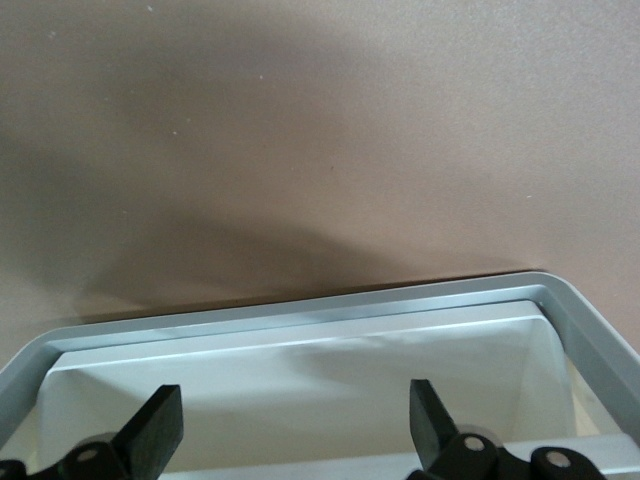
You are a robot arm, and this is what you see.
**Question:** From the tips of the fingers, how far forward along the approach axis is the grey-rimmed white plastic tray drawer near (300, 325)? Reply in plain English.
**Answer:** 4.2 cm.

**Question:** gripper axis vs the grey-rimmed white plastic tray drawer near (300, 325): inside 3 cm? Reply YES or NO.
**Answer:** YES

